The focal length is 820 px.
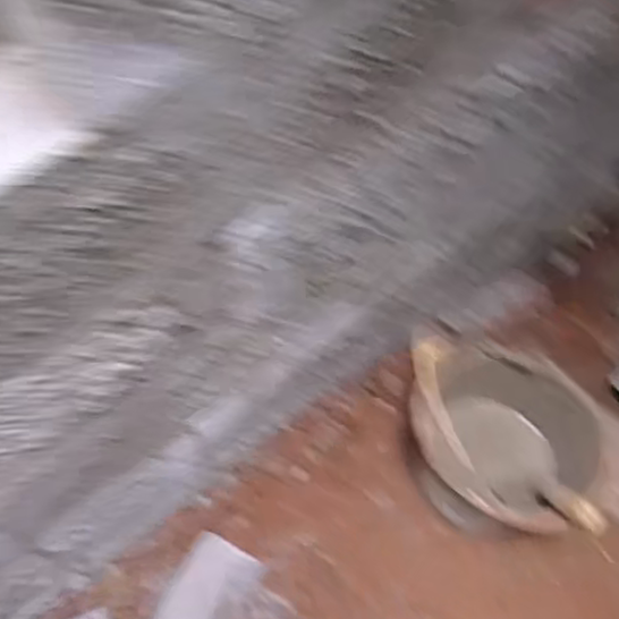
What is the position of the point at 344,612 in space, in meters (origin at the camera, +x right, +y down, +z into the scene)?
(0.051, 0.449, 1.229)

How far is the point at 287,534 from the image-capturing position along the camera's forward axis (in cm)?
127.0

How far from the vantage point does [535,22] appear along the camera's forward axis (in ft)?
2.33

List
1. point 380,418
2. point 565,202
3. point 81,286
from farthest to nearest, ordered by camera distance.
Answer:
1. point 565,202
2. point 380,418
3. point 81,286

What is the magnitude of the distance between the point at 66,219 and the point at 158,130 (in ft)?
0.24

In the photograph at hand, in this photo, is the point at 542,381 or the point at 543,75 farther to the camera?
the point at 542,381

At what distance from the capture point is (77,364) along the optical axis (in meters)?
0.62

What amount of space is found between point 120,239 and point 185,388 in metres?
0.36

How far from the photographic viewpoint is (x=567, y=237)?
4.975 ft

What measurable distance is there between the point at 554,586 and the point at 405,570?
0.23 m

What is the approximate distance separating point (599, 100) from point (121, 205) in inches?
44.77

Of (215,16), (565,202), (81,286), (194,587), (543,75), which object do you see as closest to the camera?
(215,16)

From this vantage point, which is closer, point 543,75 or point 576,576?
point 543,75

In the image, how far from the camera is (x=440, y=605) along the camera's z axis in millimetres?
1229

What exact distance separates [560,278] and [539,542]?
0.50m

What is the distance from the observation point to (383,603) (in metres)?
1.23

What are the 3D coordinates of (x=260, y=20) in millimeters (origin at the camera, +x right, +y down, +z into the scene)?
(-27, -156, 444)

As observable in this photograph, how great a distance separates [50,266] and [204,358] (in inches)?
12.97

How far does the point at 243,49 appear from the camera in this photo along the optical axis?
0.46 m

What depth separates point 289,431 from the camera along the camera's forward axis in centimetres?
134.5

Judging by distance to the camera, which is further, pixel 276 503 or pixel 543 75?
pixel 276 503

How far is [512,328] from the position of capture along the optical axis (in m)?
1.44

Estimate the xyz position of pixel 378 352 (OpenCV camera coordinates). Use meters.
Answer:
(0.112, 0.070, 1.356)
